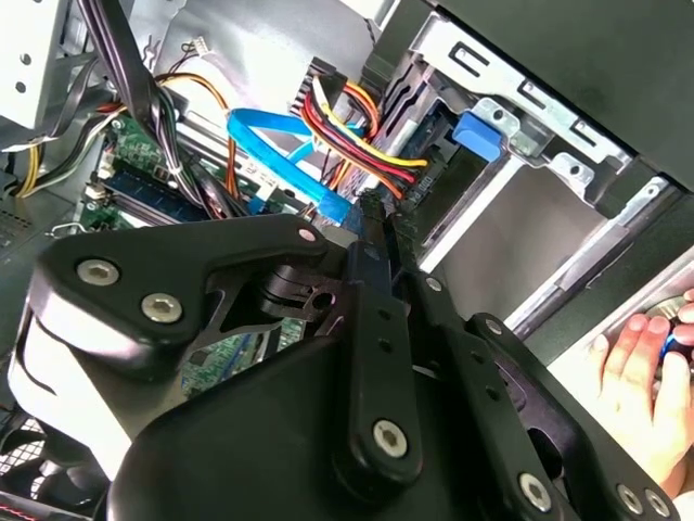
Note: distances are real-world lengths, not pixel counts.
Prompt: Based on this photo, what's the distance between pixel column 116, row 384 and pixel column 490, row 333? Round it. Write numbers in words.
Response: nine centimetres

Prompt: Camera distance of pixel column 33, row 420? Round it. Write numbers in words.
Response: thirty-four centimetres

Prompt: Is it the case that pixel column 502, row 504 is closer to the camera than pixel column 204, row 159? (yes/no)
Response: yes

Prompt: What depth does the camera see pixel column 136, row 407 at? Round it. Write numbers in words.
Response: seven centimetres

